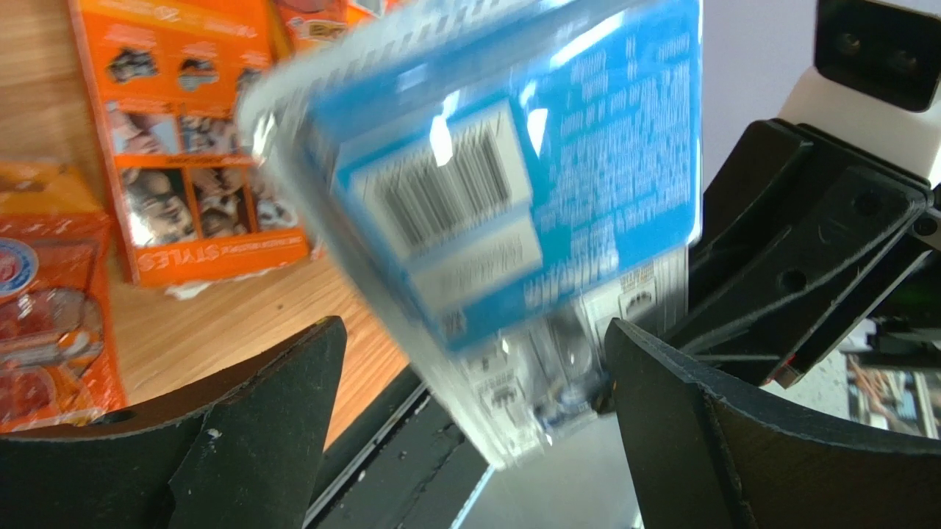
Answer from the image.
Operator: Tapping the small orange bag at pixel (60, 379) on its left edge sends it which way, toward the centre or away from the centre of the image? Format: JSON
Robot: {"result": "toward the centre"}
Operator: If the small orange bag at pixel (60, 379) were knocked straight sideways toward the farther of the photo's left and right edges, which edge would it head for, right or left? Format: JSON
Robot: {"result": "right"}
